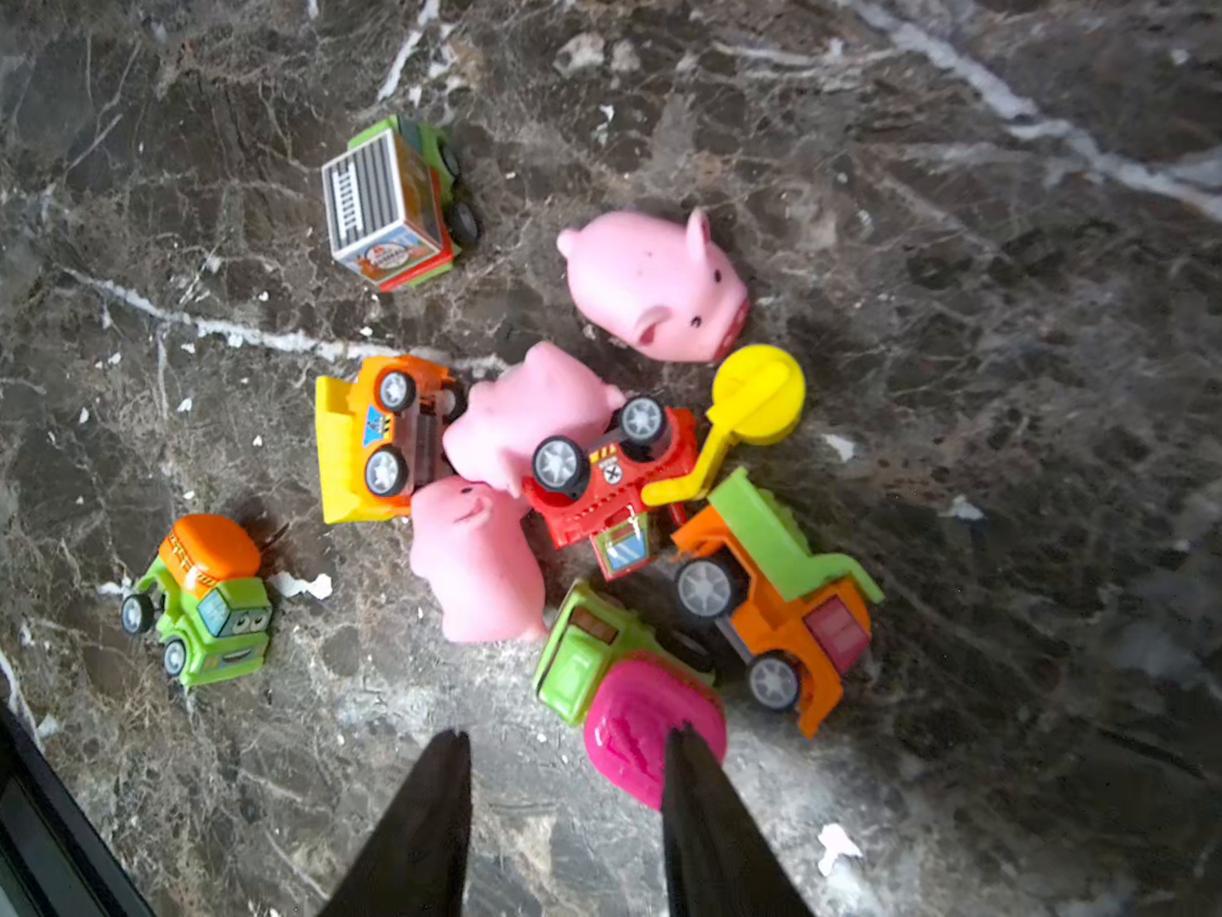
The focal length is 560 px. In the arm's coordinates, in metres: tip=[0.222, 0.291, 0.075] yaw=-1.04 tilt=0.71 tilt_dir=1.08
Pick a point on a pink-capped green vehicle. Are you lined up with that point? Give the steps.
Pink-capped green vehicle: at (619, 701)
Going straight down, the gripper lands at: (615, 699)
Gap right in the image ≈ 0.001 m
Gap up in the image ≈ -0.001 m
Image right, in the arm's axes = (cos(yaw), sin(yaw)) = (cos(-1.04), sin(-1.04)) = (0.506, -0.862)
Image up, in the arm's axes = (-sin(yaw), cos(yaw)) = (0.862, 0.506)
Move = gap right * image right + gap up * image up = 0.001 * (0.506, -0.862) + (-0.001) * (0.862, 0.506) = (0.000, -0.001) m
New position = tip + move = (0.222, 0.291) + (0.000, -0.001) = (0.222, 0.290) m
Distance to move = sqrt(0.000^2 + (-0.001)^2) = 0.001 m
Lined up (within 0.02 m)? 0.001 < 0.02, so yes
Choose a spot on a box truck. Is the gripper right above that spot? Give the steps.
Box truck: at (395, 201)
Going straight down, the gripper lands at: (615, 699)
Gap right in the image ≈ -0.060 m
Gap up in the image ≈ 0.115 m
Image right, in the arm's axes = (cos(yaw), sin(yaw)) = (cos(-1.04), sin(-1.04)) = (0.506, -0.862)
Image up, in the arm's axes = (-sin(yaw), cos(yaw)) = (0.862, 0.506)
Move = gap right * image right + gap up * image up = -0.060 * (0.506, -0.862) + 0.115 * (0.862, 0.506) = (0.069, 0.110) m
New position = tip + move = (0.222, 0.291) + (0.069, 0.110) = (0.291, 0.401) m
Distance to move = sqrt(0.069^2 + 0.110^2) = 0.130 m
Lined up (within 0.02 m)? 0.130 >= 0.02, so no
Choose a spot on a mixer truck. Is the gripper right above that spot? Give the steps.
Mixer truck: at (209, 603)
Going straight down, the gripper lands at: (615, 699)
Gap right in the image ≈ -0.142 m
Gap up in the image ≈ 0.008 m
Image right, in the arm's axes = (cos(yaw), sin(yaw)) = (cos(-1.04), sin(-1.04)) = (0.506, -0.862)
Image up, in the arm's axes = (-sin(yaw), cos(yaw)) = (0.862, 0.506)
Move = gap right * image right + gap up * image up = -0.142 * (0.506, -0.862) + 0.008 * (0.862, 0.506) = (-0.065, 0.126) m
New position = tip + move = (0.222, 0.291) + (-0.065, 0.126) = (0.157, 0.417) m
Distance to move = sqrt((-0.065)^2 + 0.126^2) = 0.142 m
Lined up (within 0.02 m)? 0.142 >= 0.02, so no
